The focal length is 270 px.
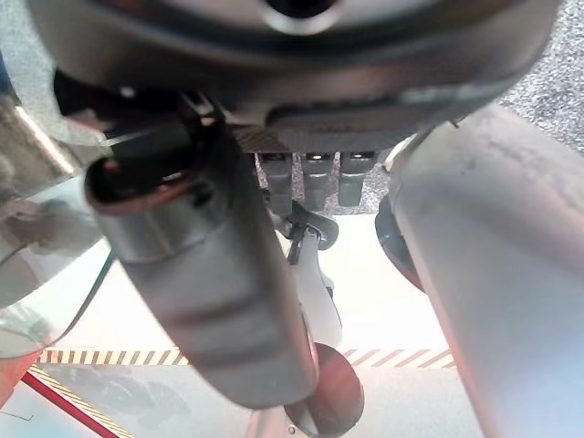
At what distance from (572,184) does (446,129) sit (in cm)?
5.8

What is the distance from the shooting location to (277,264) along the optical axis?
80 millimetres

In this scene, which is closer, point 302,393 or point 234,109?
point 234,109

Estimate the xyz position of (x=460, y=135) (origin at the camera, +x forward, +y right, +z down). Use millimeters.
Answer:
(132, 82, -44)

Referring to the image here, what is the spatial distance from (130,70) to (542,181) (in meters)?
0.133

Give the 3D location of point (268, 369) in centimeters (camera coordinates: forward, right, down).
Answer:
(8.6, -0.7, 4.4)

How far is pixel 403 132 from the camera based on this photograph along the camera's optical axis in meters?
0.066

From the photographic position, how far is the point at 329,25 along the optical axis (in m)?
0.044

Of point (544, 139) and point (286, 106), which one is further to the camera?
point (544, 139)

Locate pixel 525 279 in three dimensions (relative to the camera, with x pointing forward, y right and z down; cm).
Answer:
(8.4, 7.2, 1.6)

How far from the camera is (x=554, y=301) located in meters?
0.077

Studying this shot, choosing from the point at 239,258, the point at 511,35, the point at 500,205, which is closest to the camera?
the point at 511,35

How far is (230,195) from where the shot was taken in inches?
2.49

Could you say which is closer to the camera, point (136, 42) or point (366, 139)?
point (136, 42)

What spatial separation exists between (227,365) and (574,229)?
0.380ft

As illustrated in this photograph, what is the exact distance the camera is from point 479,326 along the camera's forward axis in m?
0.088

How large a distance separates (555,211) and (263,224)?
0.321 feet

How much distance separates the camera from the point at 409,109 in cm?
5.6

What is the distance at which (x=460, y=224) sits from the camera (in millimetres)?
108

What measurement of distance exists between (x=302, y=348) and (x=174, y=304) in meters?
0.047

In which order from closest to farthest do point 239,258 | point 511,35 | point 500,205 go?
point 511,35
point 239,258
point 500,205

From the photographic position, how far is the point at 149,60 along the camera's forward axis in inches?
1.92

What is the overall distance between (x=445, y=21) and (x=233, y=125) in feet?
0.145
